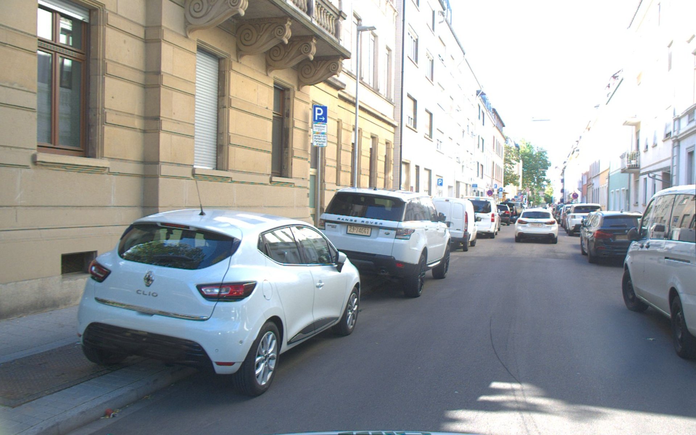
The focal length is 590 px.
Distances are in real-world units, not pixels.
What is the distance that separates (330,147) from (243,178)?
6.00 metres

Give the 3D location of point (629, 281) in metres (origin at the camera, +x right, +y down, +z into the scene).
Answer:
(4.65, 1.09, 9.85)

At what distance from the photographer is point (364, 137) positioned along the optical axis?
2198cm

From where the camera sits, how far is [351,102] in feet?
66.5

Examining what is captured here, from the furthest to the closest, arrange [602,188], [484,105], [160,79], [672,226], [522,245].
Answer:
[484,105] > [602,188] > [522,245] > [160,79] > [672,226]

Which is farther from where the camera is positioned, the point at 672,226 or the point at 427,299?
the point at 427,299

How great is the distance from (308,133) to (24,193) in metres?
8.43

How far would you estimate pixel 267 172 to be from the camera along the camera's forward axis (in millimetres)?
12757

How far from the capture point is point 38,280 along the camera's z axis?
7.17 m

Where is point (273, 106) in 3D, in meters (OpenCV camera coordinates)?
(-1.87, -2.40, 13.75)

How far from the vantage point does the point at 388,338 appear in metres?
7.24

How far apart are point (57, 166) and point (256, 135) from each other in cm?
504

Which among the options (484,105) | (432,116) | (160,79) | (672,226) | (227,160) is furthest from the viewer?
(484,105)

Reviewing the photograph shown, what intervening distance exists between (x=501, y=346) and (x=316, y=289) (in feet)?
7.65

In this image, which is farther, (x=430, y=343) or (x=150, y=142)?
(x=150, y=142)

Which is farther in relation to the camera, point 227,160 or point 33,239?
point 227,160

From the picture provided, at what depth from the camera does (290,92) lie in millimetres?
13974

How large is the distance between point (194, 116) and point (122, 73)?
1557 millimetres

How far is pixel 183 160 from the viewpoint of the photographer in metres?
9.76

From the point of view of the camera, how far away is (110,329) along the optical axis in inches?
186

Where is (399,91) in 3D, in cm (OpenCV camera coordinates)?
(207, -525, 2635)

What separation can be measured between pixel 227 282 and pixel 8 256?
371 centimetres

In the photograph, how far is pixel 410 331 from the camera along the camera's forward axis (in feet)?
25.0
